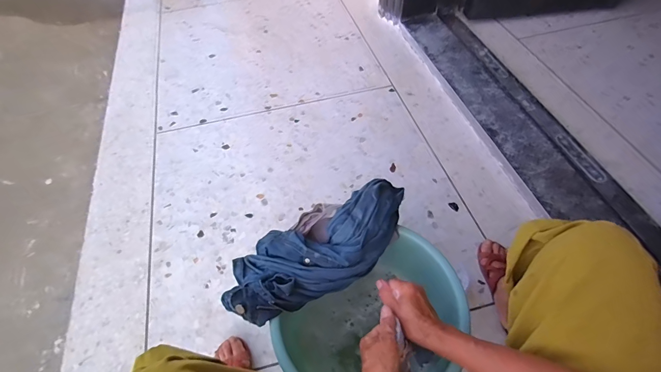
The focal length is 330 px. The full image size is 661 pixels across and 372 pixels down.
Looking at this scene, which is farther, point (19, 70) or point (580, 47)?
point (19, 70)

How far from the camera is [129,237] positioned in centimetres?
98.2

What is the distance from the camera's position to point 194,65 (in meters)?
1.443

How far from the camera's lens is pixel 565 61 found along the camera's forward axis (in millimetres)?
1378

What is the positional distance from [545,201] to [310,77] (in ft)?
3.114

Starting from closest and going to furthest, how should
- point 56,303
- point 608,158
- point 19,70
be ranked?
point 56,303 → point 608,158 → point 19,70

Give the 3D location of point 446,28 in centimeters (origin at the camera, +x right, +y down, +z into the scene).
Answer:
(51.3, -69.8, 147.5)

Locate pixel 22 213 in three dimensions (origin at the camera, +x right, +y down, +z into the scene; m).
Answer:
(-1.046, 0.094, 1.129)

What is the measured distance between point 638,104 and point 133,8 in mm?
2350

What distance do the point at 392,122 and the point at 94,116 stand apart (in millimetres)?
1215

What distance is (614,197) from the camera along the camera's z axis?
3.184ft

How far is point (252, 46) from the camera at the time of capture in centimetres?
149.9

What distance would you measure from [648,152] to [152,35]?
207.1 centimetres

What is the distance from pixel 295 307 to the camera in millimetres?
539

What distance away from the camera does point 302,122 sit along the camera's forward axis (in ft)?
4.040

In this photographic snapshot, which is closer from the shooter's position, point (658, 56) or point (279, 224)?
point (279, 224)

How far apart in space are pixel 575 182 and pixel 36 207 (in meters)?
1.742

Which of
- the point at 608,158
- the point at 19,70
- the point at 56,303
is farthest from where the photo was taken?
the point at 19,70

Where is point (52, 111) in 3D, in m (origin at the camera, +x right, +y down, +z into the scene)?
(-1.156, -0.310, 1.383)

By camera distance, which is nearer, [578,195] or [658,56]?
[578,195]

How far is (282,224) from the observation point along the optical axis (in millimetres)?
989

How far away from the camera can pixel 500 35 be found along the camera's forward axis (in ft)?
4.881

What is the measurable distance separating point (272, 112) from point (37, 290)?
2.965 feet
